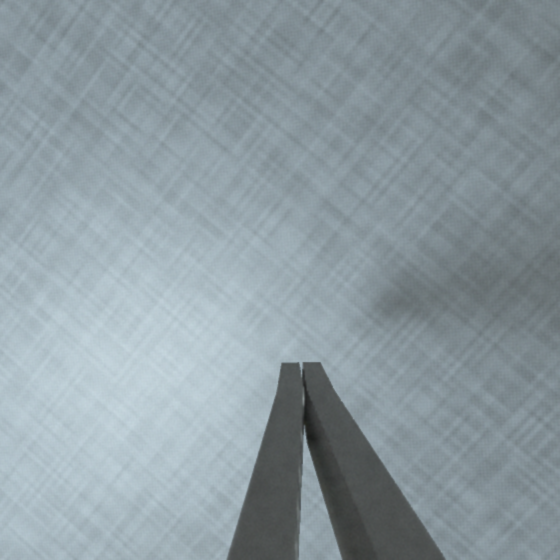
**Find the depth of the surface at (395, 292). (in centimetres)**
19.9cm

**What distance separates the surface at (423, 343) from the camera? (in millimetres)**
199mm

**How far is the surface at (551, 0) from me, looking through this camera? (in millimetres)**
184mm

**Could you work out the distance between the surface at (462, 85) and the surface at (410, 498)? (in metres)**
0.220m

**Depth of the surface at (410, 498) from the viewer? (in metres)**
0.204m

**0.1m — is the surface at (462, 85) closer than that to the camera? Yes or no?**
No

